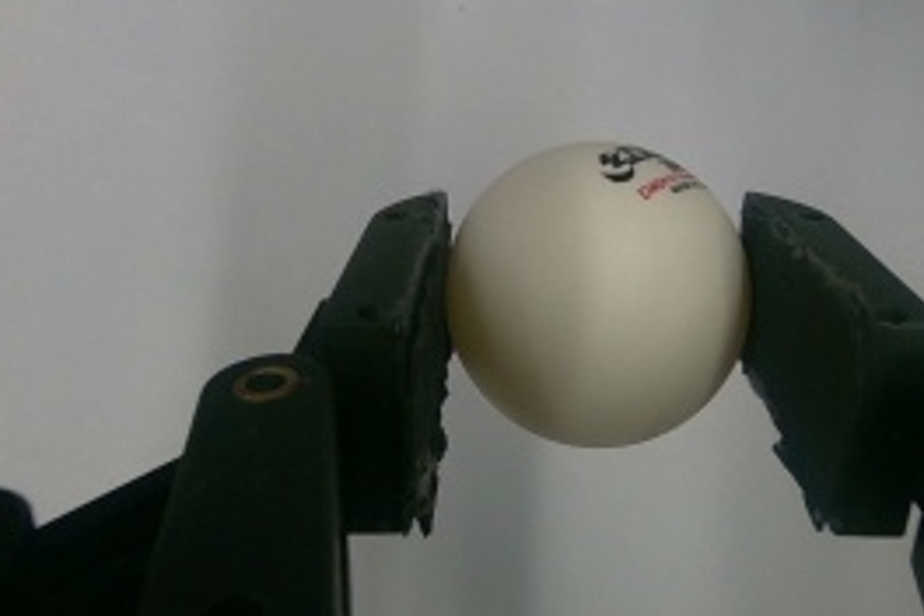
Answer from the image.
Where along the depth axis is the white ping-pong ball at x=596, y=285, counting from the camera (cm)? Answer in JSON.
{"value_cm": 7.5}
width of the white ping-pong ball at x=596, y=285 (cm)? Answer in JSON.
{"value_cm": 3.2}
